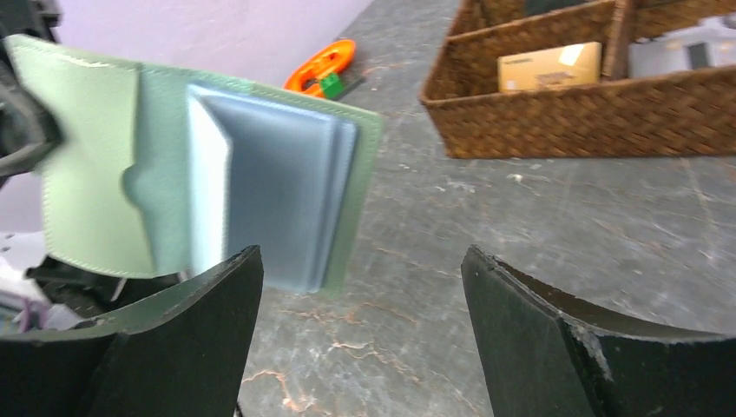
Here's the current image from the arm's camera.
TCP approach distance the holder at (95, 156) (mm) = 35
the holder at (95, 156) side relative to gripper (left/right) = left
